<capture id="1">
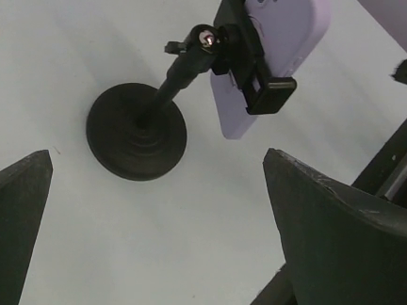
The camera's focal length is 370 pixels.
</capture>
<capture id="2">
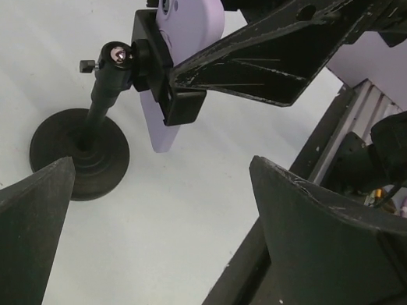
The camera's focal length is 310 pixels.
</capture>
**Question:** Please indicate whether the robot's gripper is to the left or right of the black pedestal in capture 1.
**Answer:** right

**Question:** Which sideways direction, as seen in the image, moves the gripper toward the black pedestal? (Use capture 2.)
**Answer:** left

